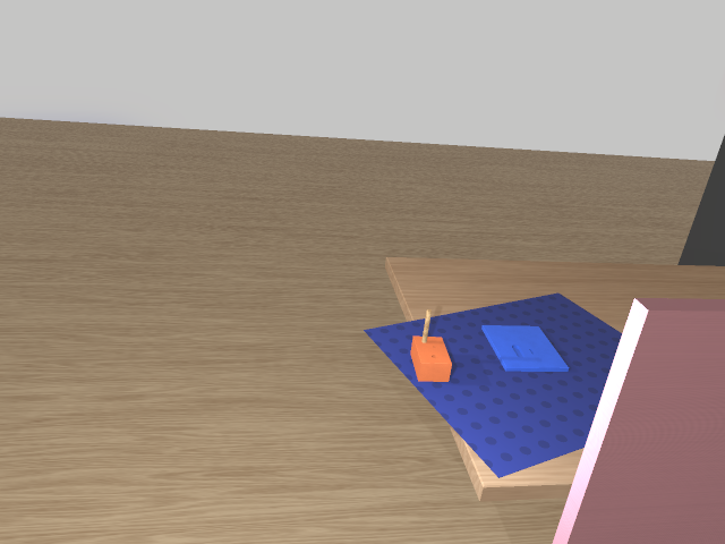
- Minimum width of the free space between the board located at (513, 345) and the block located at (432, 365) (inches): 4.3
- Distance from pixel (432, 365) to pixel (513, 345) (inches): 8.3
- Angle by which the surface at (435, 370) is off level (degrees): 90
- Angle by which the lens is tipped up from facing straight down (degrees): 64
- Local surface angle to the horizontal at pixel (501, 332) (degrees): 0
